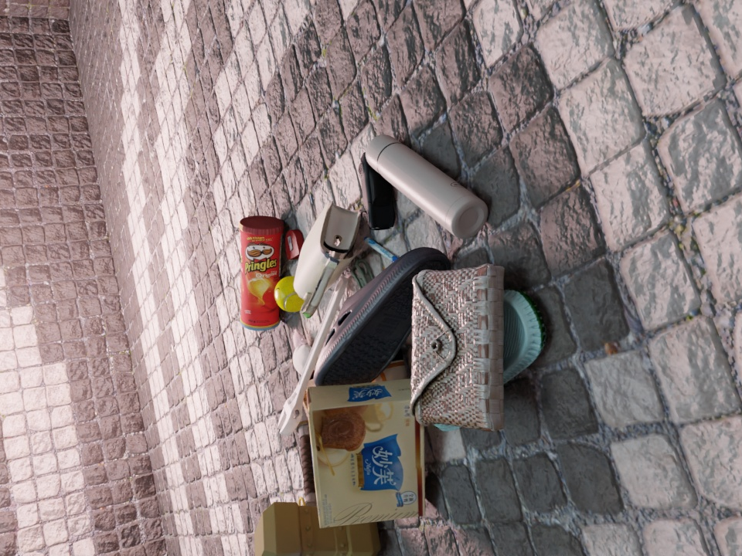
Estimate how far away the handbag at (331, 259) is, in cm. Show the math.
Opposite edges: (357, 211), (304, 316)
Actual size across the view ≈ 18.2 cm
Size in the image = √((357 − 304)² + (316 − 211)²) = 118 px
Focal length ≈ 710 px
Depth = focal length × actual size / size in the image = 710 × 18.2 / 118 = 109.5 cm
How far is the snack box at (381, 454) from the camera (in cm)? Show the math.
Opposite edges: (364, 383), (364, 523)
Actual size across the view ≈ 19.3 cm
Size in the image = 523 − 383 = 140 px
Depth = focal length × actual size / size in the image = 710 × 19.3 / 140 = 97.9 cm
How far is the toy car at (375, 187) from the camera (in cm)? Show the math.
Opposite edges: (364, 153), (373, 230)
Actual size across the view ≈ 11.0 cm
Size in the image = √((373 − 364)² + (230 − 153)²) = 78 px
Depth = focal length × actual size / size in the image = 710 × 11.0 / 78 = 100.1 cm
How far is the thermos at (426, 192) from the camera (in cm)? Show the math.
Opposite edges: (368, 142), (482, 227)
Actual size across the view ≈ 18.3 cm
Size in the image = √((482 − 368)² + (227 − 142)²) = 142 px
Depth = focal length × actual size / size in the image = 710 × 18.3 / 142 = 91.5 cm
